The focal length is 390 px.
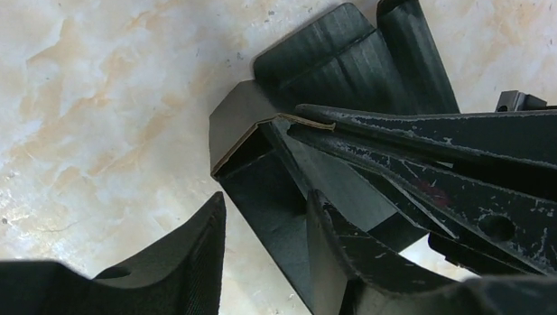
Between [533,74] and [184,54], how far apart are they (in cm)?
23.8

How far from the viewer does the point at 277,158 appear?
15.7 centimetres

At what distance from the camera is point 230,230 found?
0.752ft

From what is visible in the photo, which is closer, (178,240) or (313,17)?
(178,240)

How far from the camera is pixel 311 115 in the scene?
0.150 metres

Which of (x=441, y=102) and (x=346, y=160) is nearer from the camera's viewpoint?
(x=346, y=160)

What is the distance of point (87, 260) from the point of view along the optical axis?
0.206m

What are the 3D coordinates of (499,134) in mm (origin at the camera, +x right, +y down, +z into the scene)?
(67, -7, 119)

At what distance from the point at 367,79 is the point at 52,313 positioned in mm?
204

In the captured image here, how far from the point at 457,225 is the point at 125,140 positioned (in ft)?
0.517

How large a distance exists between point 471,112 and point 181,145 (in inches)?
7.42

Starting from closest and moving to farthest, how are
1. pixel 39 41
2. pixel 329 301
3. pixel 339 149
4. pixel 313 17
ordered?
1. pixel 329 301
2. pixel 339 149
3. pixel 39 41
4. pixel 313 17

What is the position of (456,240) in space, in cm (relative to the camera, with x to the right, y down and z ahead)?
(7.1, 3.3, 15.7)

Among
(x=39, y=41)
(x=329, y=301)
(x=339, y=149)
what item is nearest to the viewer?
(x=329, y=301)

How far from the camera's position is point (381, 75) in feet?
0.718

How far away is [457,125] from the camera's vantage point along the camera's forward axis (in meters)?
0.125

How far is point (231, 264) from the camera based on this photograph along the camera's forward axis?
9.26 inches

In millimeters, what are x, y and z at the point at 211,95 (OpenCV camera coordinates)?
(-35, -33, 205)

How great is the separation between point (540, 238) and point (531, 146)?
0.026 meters

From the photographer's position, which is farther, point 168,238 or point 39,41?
point 39,41

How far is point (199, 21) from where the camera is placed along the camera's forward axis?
193 millimetres

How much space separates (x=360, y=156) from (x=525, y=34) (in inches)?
7.97

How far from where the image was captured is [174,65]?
19.5 centimetres
